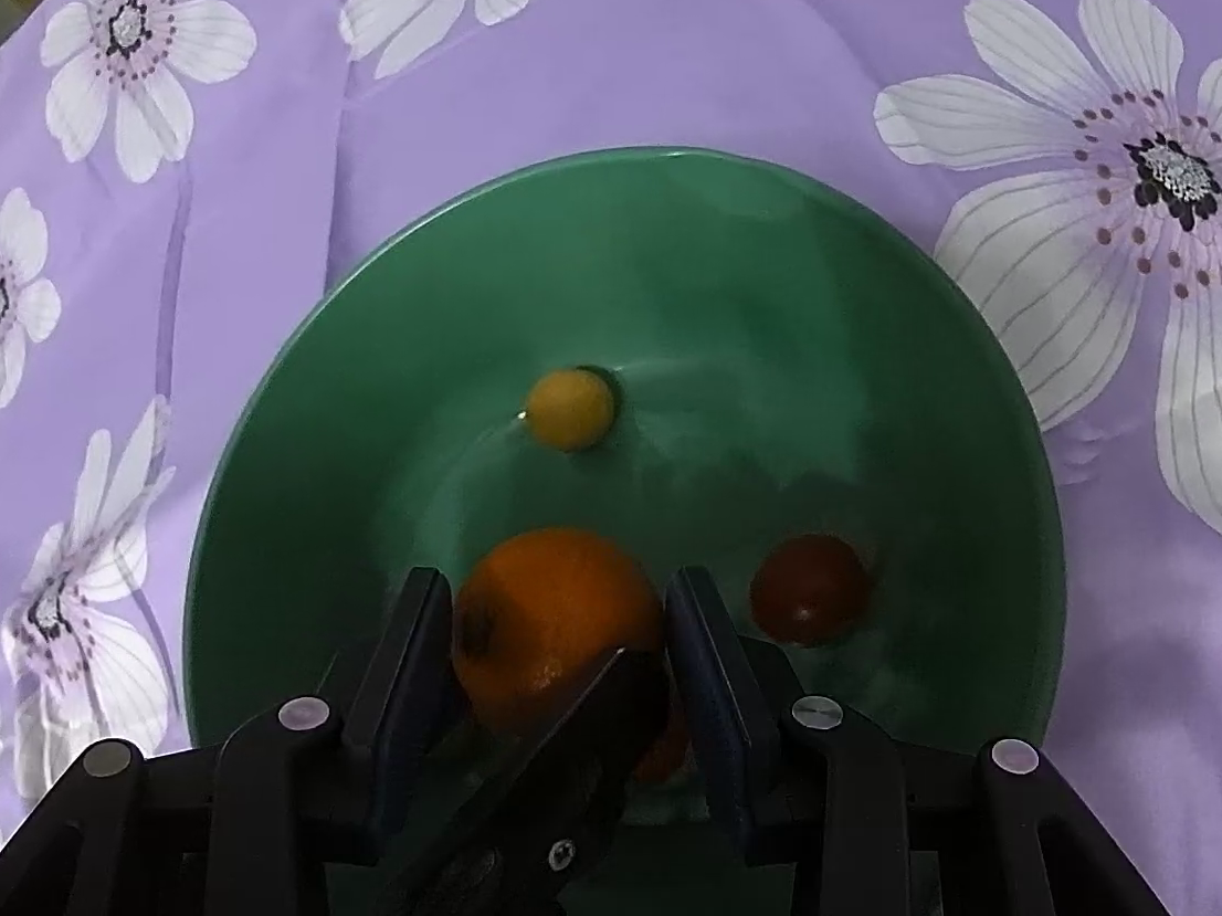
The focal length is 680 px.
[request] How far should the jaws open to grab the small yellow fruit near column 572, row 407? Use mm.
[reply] Roughly 27mm
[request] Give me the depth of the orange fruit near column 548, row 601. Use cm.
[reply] Roughly 11.5cm
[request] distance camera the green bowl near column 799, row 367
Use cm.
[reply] Roughly 16.7cm
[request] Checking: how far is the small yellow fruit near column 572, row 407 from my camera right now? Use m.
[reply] Roughly 0.204m
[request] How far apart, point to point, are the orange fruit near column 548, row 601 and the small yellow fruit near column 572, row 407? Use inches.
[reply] Roughly 3.7in
